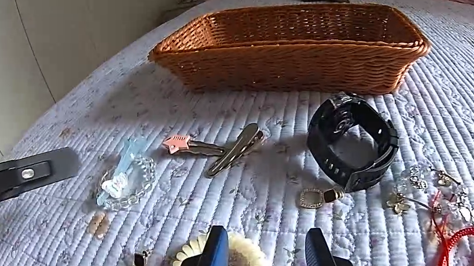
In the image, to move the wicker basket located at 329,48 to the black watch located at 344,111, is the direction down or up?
Down
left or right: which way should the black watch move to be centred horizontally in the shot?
Left
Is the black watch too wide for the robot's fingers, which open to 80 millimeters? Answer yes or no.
No
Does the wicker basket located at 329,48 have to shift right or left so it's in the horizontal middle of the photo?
Left
